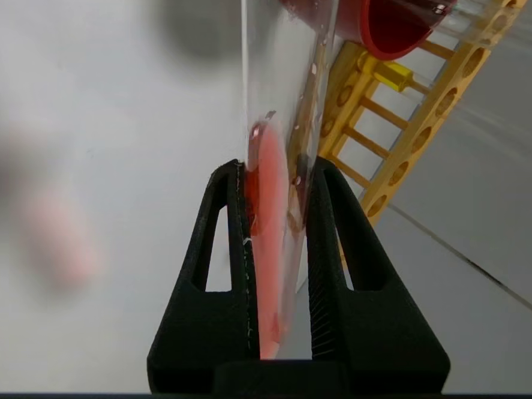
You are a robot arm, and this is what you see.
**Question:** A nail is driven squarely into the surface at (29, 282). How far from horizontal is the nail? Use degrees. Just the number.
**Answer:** 90

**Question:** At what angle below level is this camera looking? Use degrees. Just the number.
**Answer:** 27

